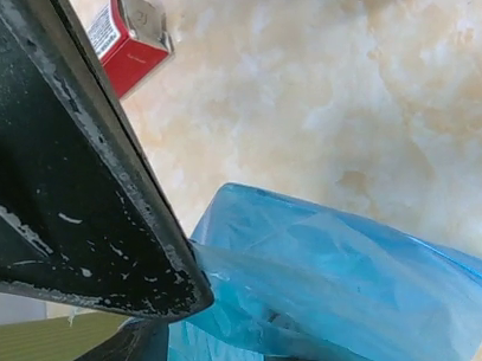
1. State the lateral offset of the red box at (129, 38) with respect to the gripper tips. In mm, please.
For the red box at (129, 38): 69 mm to the left.
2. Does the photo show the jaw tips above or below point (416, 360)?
In the photo, the jaw tips are above point (416, 360).
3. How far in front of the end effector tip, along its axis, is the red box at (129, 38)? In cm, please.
Something like 28.6 cm.
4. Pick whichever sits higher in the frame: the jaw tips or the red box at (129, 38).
The red box at (129, 38) is higher in the frame.
